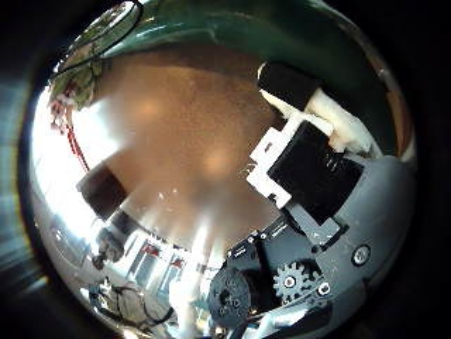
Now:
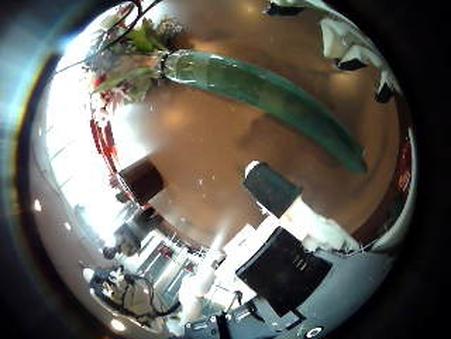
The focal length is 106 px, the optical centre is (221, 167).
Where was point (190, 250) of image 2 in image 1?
[176, 246]
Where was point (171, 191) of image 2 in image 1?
[135, 200]
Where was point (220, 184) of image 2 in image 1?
[186, 198]
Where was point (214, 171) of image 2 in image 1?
[175, 183]
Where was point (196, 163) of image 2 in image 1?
[151, 171]
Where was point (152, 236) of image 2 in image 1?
[136, 236]
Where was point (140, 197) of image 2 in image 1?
[101, 211]
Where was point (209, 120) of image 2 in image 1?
[156, 108]
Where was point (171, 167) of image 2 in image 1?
[127, 174]
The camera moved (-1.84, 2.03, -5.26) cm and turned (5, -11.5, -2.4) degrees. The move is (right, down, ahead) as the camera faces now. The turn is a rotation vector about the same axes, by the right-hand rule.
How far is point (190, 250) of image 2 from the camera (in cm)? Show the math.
In image 1: (176, 246)
Lens distortion: too large to triangulate
Depth ≈ 365.4 cm
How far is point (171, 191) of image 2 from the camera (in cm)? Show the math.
In image 1: (135, 200)
Lens distortion: too large to triangulate
Depth ≈ 28.7 cm
